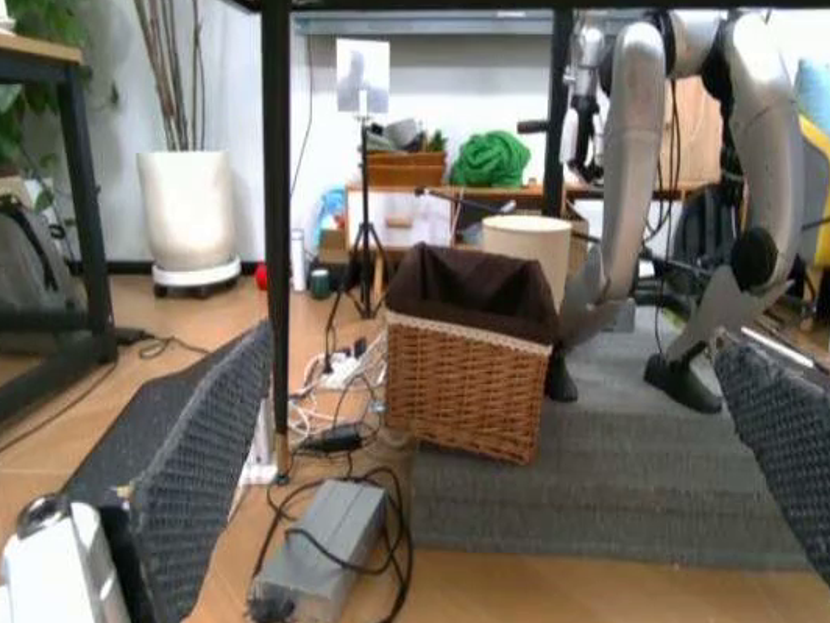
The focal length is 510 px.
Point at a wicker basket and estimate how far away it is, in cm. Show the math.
Position in the image: (464, 386)
Endpoints: (387, 373), (540, 404)
Span in pixels = √((540 − 387)² + (404 − 373)²) = 156 px
True span ≈ 28.6 cm
Distance from the camera = focal length × true span / span in pixels = 510 × 28.6 / 156 = 93.5 cm
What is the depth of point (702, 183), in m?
2.266
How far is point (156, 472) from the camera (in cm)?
7.3
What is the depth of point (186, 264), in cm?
222.7
